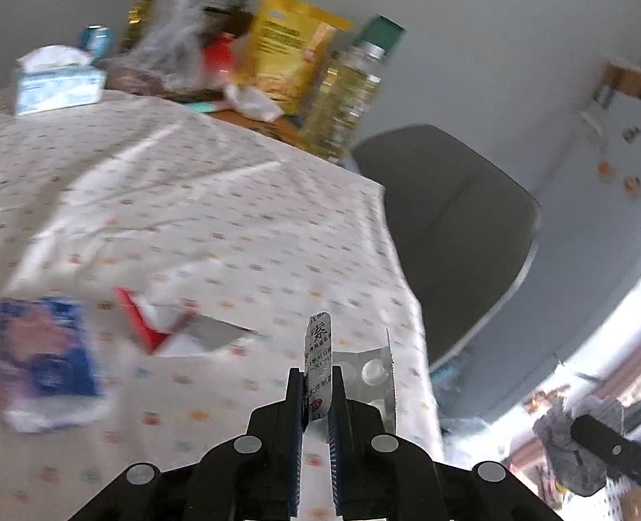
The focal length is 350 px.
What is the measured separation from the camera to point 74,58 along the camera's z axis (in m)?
0.360

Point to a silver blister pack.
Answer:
(369, 375)

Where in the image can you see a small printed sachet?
(319, 347)

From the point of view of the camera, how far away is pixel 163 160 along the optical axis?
0.355m

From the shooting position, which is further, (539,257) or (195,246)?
(539,257)

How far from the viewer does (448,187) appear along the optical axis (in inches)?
29.32

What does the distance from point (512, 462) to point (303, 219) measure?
147.9 centimetres

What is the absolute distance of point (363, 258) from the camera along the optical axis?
37.3 cm

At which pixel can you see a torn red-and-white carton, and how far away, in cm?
(166, 325), 18.8 cm

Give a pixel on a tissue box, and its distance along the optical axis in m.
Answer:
(56, 79), 0.323 m

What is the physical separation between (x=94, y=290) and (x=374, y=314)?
224 millimetres

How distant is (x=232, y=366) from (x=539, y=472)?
1727mm

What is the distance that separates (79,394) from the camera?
120 mm

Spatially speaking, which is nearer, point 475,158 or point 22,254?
point 22,254

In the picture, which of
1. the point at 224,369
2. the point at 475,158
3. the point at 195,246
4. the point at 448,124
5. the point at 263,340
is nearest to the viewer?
the point at 224,369

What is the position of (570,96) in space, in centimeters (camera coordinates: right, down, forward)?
(86.3, -58.9, 86.8)

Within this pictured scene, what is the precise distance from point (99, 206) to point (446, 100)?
38.93 inches

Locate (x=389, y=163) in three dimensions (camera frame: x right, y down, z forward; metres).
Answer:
(0.158, -0.225, 0.768)

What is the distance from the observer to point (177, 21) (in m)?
0.506

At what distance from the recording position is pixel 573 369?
2.685 feet

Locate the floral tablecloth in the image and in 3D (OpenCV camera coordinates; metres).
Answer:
[143, 184], at (-0.170, -0.077, 0.301)

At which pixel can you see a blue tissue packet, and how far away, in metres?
(45, 358), 0.118 metres

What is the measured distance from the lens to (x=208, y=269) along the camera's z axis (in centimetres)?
25.0
